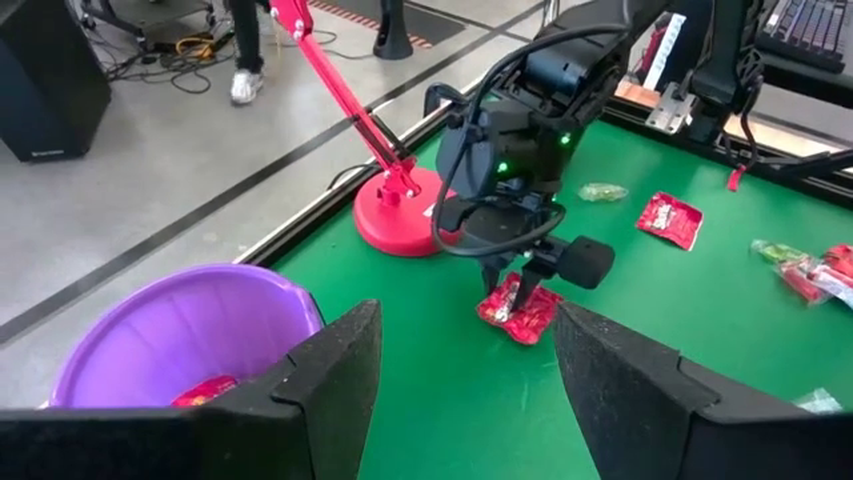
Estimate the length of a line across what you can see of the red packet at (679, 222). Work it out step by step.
Real size ~ 7.3 cm
Endpoints: (646, 208), (698, 231)
Size in the image = sqrt((698 - 646)**2 + (231 - 208)**2) = 57 px
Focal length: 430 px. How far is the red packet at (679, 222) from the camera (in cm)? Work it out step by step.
Distance from the camera = focal length * real size / size in the image = 430 * 7.3 / 57 = 55.1 cm
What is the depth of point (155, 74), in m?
2.490
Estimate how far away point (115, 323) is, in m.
0.307
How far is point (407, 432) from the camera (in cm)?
39.0
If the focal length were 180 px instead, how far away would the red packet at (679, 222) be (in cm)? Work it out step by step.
Distance from the camera = focal length * real size / size in the image = 180 * 7.3 / 57 = 23.1 cm
